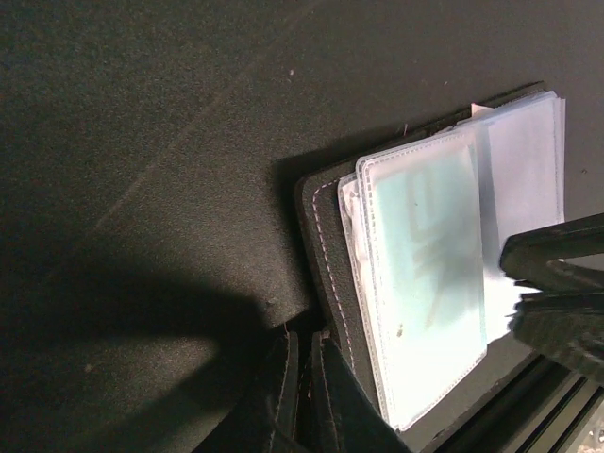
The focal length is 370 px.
In this picture, how far from the camera is the teal credit card located at column 425, row 255 in inches? 4.8 inches
how much to nudge the hand left or right for the teal credit card located at column 425, row 255
Measure in inches. 1.5 inches to the right
